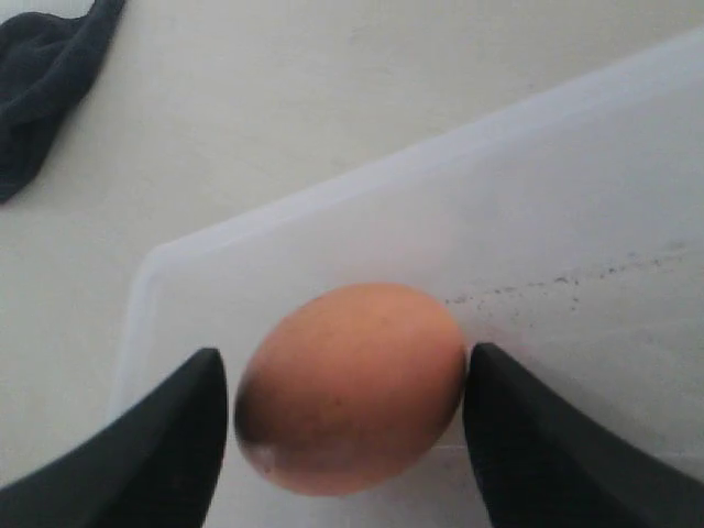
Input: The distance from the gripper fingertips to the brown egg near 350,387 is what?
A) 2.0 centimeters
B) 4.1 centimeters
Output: A
